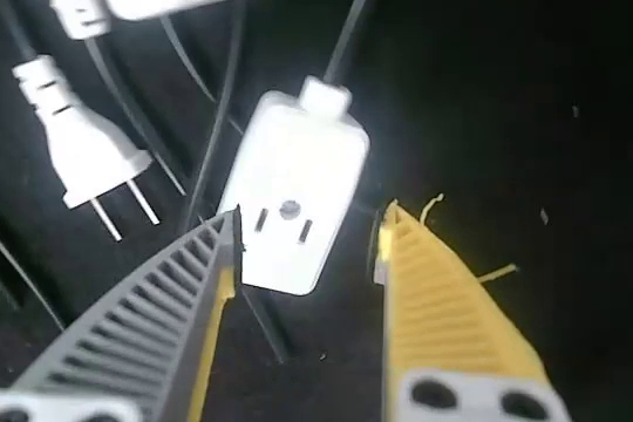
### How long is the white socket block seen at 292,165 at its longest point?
around 5.6 cm

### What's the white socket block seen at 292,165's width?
around 3.2 cm

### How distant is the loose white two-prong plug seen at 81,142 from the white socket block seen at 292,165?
around 5.6 cm

